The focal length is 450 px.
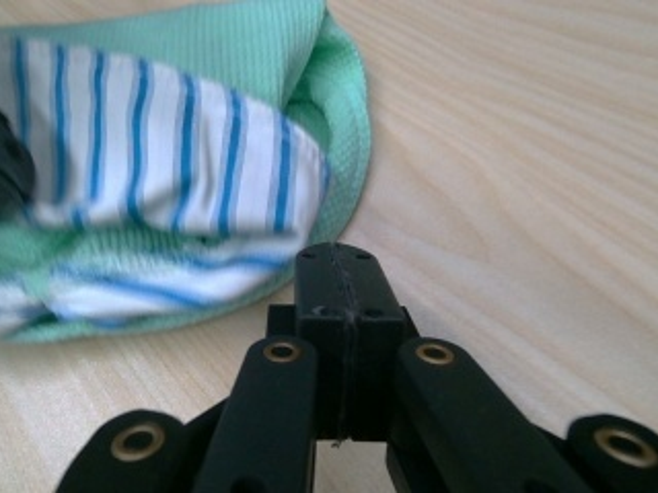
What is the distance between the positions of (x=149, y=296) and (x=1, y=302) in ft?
0.149

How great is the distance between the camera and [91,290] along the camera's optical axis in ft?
0.399

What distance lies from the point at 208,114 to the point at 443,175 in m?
0.080

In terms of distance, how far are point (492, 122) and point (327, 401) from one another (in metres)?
0.130

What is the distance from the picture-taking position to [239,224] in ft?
0.413

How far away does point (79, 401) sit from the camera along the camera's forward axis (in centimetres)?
12.1

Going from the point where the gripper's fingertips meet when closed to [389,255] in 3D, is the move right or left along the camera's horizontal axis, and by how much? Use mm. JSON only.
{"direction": "right", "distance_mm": 20}

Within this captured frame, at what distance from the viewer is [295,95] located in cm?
17.1

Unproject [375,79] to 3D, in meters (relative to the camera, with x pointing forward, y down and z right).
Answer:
(0.182, -0.067, 0.018)

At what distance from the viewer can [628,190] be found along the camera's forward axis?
151mm

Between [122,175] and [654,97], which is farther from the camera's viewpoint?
[654,97]

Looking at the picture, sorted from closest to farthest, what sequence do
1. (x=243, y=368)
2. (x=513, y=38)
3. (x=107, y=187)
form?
(x=243, y=368) < (x=107, y=187) < (x=513, y=38)

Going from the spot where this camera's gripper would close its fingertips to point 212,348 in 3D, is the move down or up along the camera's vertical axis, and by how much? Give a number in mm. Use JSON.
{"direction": "down", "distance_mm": 23}

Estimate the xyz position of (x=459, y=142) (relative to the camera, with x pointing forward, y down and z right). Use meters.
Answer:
(0.163, -0.037, 0.046)

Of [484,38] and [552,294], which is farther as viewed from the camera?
[484,38]

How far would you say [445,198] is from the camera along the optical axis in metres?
0.152

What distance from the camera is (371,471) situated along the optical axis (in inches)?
4.03

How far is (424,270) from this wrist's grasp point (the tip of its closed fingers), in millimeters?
40

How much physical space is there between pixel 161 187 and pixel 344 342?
78mm

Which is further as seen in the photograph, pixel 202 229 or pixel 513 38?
pixel 513 38

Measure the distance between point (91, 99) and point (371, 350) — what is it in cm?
11.3

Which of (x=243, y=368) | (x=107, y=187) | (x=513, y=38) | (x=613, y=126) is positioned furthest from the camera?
(x=513, y=38)

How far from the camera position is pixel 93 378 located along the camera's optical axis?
12.5 cm

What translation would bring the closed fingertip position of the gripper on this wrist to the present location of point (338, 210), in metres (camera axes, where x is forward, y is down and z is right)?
(0.036, -0.018, 0.005)

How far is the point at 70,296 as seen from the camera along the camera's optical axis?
121 mm

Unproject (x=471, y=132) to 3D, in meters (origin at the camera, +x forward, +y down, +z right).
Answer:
(0.165, -0.041, 0.051)

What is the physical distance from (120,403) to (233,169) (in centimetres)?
7.4
